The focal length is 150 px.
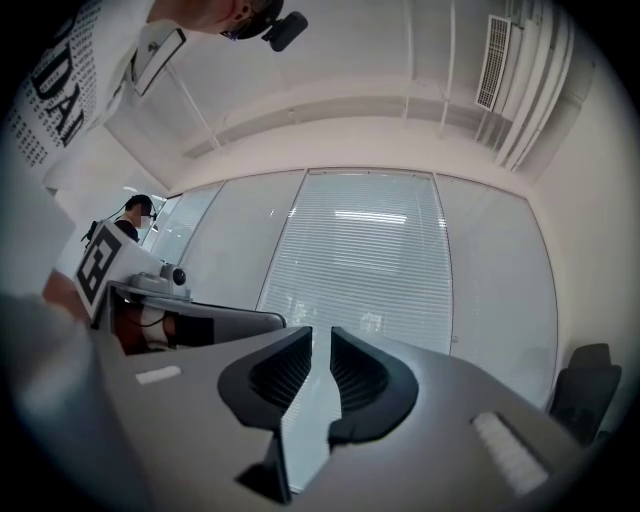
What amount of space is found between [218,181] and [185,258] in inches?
41.84

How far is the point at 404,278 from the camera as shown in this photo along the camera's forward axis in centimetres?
75.7

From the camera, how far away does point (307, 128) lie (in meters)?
1.708

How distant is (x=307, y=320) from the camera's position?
2.458 ft

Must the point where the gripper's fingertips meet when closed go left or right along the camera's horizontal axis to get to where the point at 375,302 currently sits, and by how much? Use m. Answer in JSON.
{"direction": "right", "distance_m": 0.288}

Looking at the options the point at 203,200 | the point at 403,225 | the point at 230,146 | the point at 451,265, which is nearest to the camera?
the point at 451,265

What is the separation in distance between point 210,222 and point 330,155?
52.32 inches

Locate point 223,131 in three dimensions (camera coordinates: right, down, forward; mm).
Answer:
(-1645, -2058, 1866)

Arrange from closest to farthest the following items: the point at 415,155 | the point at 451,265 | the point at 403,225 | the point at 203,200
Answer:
the point at 451,265 → the point at 403,225 → the point at 415,155 → the point at 203,200

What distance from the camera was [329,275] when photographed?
836 mm

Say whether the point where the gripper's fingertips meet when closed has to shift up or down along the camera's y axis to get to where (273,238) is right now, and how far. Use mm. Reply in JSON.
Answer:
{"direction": "up", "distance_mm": 154}

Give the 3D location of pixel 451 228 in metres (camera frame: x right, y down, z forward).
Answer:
(0.847, -0.161, 0.794)

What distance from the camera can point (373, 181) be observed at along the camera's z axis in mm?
1091

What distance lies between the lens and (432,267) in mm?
746

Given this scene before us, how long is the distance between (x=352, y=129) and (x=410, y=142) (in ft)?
2.282

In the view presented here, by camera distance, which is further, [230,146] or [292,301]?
[230,146]

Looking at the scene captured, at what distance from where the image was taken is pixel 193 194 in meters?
1.650

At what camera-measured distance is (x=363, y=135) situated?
1384mm

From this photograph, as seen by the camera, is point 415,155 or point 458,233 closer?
point 458,233

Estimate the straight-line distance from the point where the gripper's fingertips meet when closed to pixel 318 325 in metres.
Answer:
0.700

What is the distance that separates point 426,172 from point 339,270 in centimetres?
109.5

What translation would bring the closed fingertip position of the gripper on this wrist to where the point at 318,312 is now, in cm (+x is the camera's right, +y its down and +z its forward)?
(-0.6, 25.8, 65.2)

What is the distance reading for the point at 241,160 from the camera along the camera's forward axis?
5.544 ft

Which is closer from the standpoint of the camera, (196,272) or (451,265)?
(451,265)

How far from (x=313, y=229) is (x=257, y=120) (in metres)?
2.333

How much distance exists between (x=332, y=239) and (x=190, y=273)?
1.222 m

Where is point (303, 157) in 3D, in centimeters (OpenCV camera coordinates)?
(-17.7, -97.1, 137.6)
